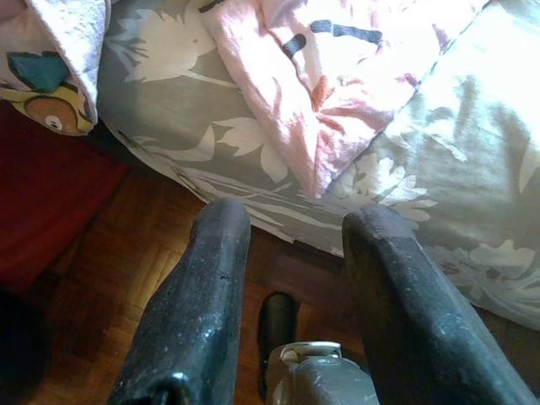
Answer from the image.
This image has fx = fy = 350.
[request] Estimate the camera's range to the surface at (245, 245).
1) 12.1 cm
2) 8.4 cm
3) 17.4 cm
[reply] 2
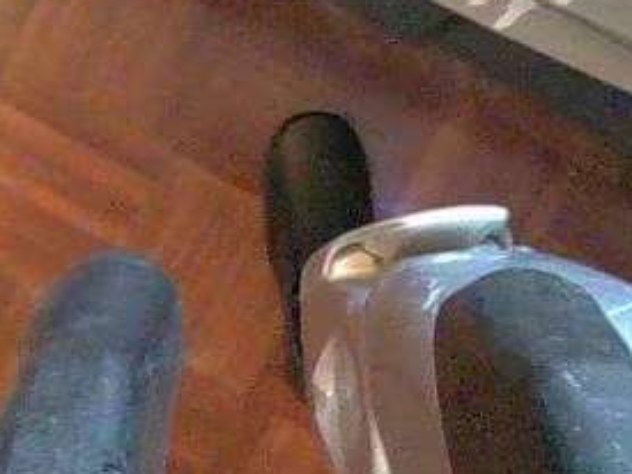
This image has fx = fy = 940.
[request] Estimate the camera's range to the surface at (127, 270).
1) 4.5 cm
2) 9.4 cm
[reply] 2
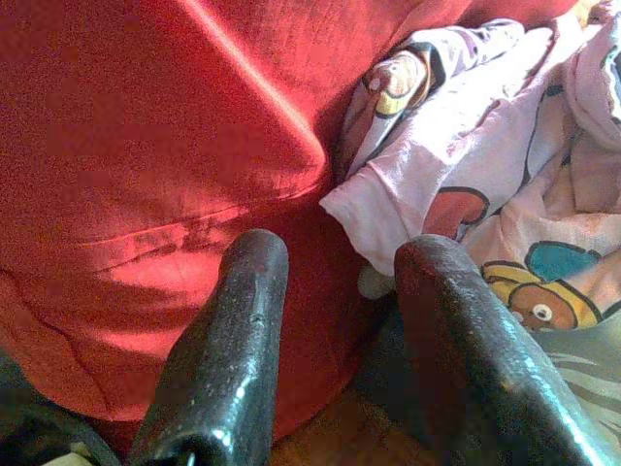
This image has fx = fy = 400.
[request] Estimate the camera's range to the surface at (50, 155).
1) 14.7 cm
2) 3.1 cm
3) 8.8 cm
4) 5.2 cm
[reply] 1
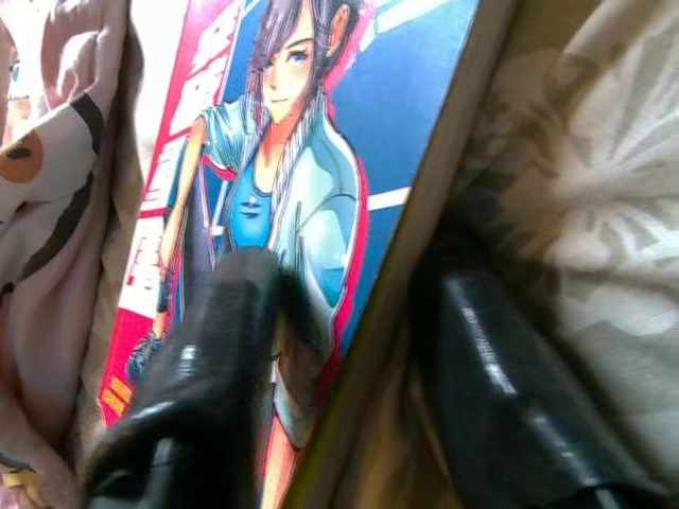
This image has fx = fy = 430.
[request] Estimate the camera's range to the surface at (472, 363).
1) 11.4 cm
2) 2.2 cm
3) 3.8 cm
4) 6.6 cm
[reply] 4
